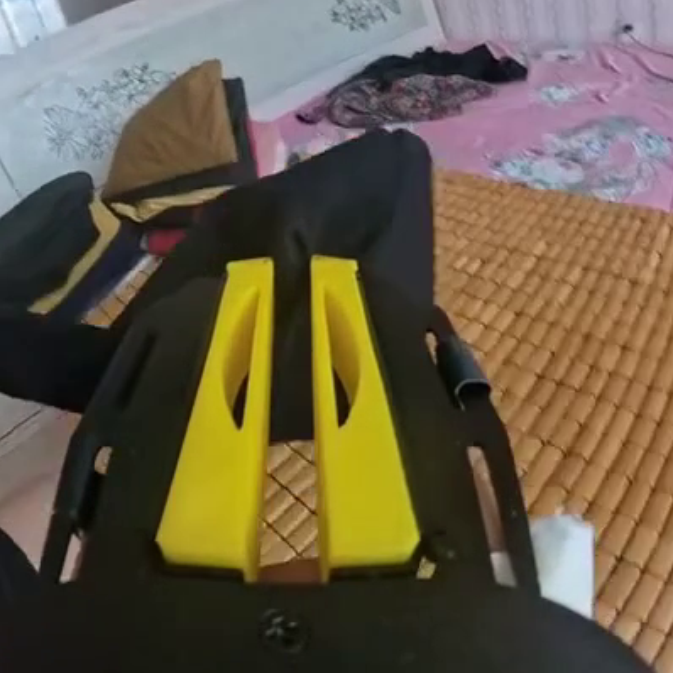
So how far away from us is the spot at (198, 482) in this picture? Approximately 6.9 cm.
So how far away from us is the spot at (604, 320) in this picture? Approximately 54.2 cm.
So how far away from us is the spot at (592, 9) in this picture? Approximately 130.9 cm.
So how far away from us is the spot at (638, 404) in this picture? Approximately 45.1 cm.
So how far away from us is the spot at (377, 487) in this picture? Approximately 7.1 cm.
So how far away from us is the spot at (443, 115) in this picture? Approximately 115.7 cm.
